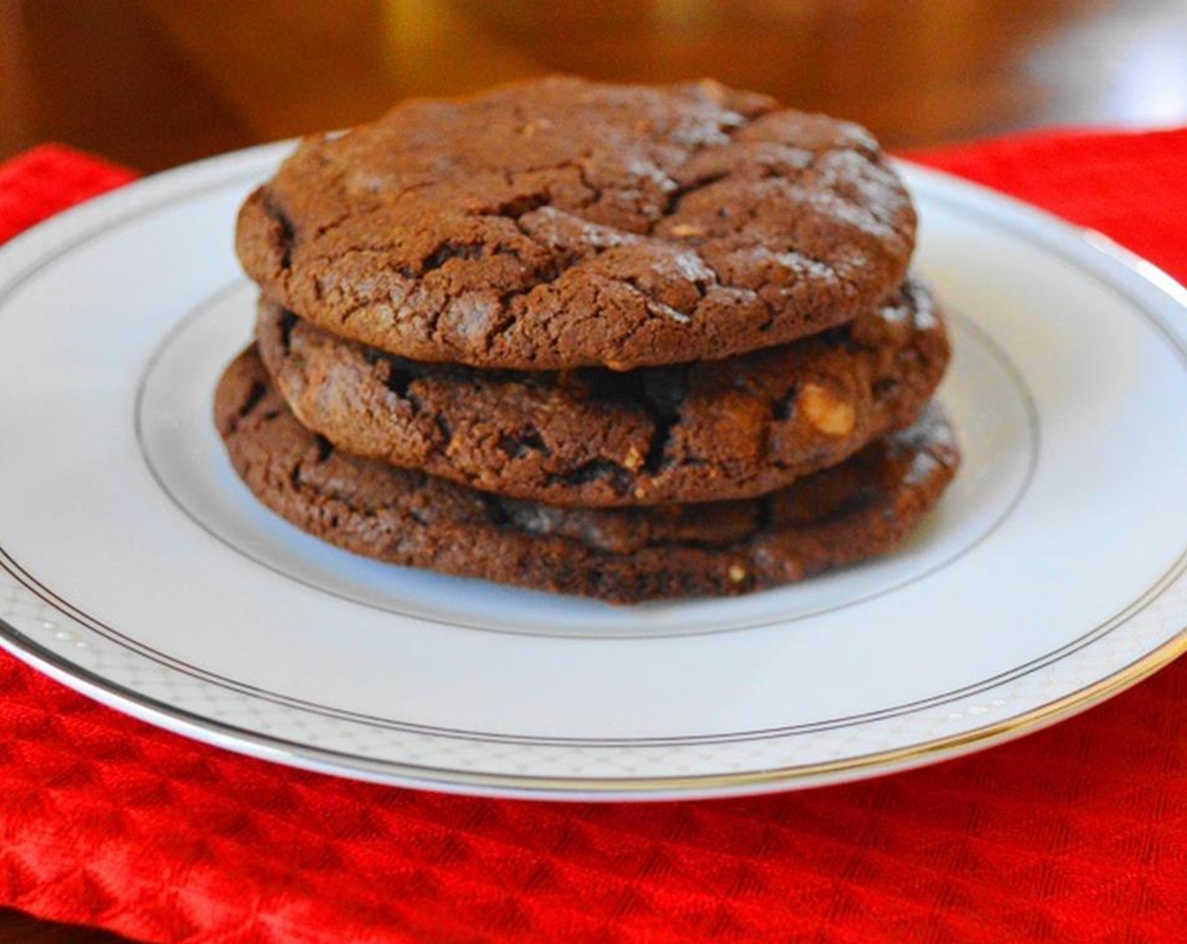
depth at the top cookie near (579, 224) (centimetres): 28.0
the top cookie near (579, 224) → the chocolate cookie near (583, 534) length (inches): 1.5
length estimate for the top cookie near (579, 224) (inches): 3.2
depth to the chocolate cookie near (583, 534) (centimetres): 28.3
